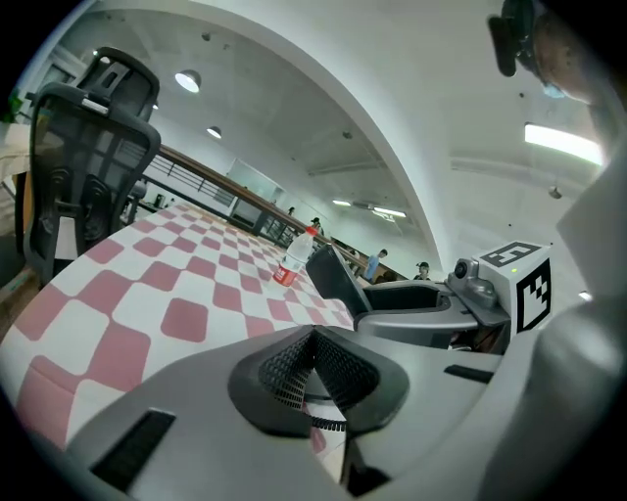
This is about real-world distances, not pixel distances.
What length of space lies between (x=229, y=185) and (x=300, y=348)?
1.041 meters

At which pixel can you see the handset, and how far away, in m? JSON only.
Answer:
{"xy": [333, 278], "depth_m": 0.123}

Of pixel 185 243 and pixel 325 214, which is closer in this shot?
pixel 185 243

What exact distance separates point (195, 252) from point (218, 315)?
227 mm

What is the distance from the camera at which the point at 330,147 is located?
128.65 inches

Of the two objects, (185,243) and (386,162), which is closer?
(185,243)

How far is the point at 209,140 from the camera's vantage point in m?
3.596

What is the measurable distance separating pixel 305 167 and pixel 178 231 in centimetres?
558.6

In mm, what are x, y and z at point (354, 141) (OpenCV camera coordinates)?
(892, -2361, 2665)

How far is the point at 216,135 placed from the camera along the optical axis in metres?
3.411

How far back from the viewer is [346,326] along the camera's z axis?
0.488m

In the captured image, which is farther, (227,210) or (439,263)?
(227,210)

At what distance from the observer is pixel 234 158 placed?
418.2cm

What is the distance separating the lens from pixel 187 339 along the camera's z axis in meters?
0.154

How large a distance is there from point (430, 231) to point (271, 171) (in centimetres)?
496.3

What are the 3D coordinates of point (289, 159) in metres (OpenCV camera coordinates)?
(-0.799, -3.265, 4.667)

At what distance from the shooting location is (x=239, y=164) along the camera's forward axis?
448.1 centimetres

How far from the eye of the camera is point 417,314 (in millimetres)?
96
